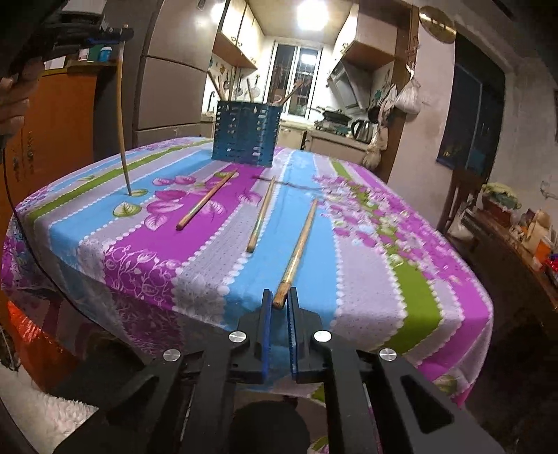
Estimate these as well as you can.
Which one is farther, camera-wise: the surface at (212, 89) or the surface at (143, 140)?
The surface at (212, 89)
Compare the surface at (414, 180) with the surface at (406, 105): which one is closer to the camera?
The surface at (406, 105)
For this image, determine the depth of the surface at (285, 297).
13.1 centimetres
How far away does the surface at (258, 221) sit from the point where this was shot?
22.0 centimetres
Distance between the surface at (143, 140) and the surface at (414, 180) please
170.2 centimetres
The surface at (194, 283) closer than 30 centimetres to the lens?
Yes
